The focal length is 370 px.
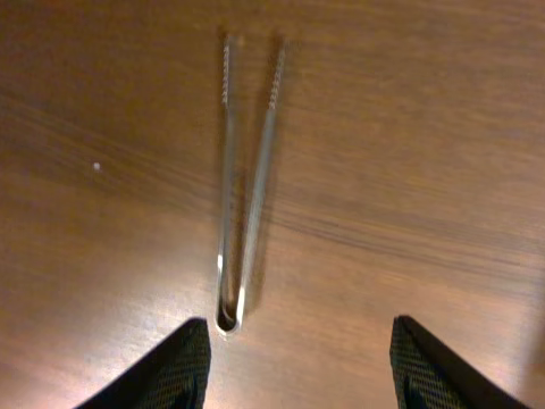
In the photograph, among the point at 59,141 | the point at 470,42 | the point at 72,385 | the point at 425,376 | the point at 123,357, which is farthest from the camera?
the point at 72,385

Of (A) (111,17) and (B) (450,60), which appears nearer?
(B) (450,60)

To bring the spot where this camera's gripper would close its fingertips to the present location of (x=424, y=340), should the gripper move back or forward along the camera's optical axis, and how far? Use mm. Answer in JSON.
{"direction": "back", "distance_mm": 20}

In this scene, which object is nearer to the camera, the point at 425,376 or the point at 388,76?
the point at 425,376

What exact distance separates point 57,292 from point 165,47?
25.3 cm

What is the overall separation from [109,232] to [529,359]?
0.352 metres

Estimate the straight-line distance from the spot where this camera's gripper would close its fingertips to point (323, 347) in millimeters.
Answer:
222

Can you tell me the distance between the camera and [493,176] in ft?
0.773

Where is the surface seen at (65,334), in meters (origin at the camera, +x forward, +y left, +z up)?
(0.378, 0.203, -0.128)

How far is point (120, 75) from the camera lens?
304mm

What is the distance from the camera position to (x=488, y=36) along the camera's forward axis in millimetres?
221

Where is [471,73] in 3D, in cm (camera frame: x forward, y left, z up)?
(22.8, -13.0, 8.5)

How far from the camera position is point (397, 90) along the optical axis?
0.244m

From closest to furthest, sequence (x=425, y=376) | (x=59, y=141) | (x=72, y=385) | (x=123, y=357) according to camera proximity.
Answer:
(x=425, y=376), (x=59, y=141), (x=123, y=357), (x=72, y=385)

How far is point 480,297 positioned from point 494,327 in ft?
0.084

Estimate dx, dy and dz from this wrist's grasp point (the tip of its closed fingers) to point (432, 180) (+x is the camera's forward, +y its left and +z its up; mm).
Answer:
(153, -104, 51)

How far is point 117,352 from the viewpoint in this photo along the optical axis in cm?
36.3

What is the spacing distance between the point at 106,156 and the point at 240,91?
0.132m

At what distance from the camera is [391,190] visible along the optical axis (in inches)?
10.14

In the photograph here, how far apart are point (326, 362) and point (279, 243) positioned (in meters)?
0.107

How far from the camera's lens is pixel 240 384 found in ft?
1.078

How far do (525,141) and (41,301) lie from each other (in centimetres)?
44.0

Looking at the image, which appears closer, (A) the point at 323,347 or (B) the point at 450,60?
(B) the point at 450,60

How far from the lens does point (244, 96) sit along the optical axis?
0.277 m

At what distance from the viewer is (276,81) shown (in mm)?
267

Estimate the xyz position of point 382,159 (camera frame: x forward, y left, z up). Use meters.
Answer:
(0.256, -0.078, 0.032)

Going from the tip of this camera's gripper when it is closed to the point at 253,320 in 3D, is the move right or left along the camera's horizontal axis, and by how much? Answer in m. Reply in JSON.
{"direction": "left", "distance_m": 0.022}
